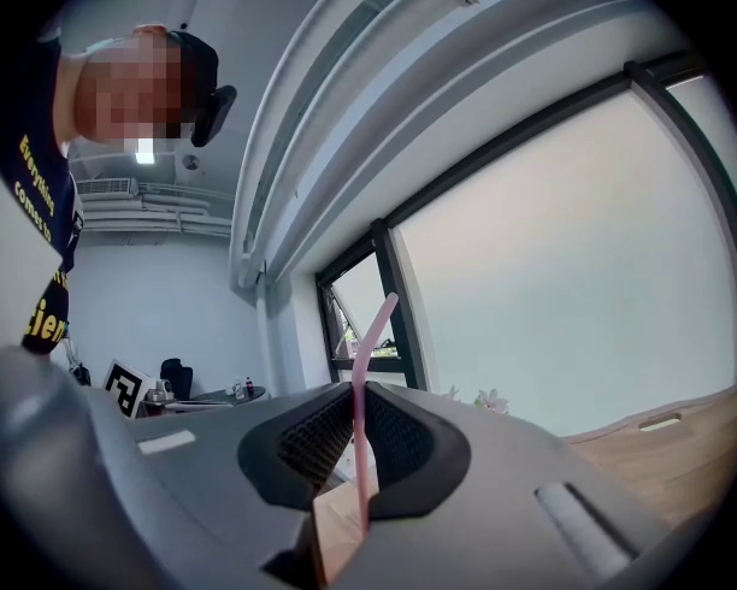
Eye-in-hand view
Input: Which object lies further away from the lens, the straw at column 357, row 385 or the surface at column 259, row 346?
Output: The surface at column 259, row 346.
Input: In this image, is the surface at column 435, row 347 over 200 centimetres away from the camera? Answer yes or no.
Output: No.
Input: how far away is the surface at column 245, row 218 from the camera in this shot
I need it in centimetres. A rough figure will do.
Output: 104 centimetres.
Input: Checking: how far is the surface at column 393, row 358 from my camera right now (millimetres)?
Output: 1078 millimetres.
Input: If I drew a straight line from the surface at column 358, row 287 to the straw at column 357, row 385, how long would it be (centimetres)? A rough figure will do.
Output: 143 centimetres.
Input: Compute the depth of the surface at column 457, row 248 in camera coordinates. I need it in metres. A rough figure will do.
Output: 0.84 metres.
